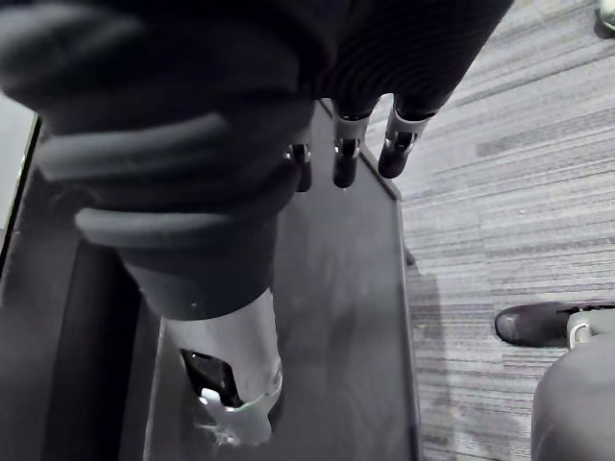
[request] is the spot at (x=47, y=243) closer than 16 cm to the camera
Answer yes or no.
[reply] yes
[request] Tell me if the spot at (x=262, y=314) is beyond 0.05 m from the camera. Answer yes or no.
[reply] yes
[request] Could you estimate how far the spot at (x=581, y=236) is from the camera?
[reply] approx. 50.4 cm
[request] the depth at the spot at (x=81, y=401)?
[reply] approx. 7.2 cm
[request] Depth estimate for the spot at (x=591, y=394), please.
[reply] approx. 13.7 cm
